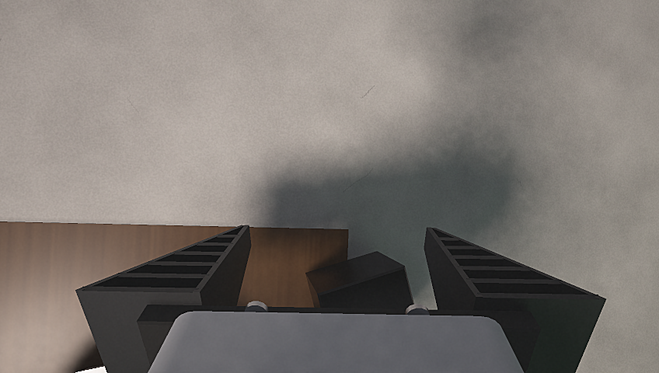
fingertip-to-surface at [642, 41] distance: 21 centimeters
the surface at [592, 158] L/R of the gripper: right
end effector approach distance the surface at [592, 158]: 8 centimeters
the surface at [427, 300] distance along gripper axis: 3 centimeters
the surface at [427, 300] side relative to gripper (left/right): right
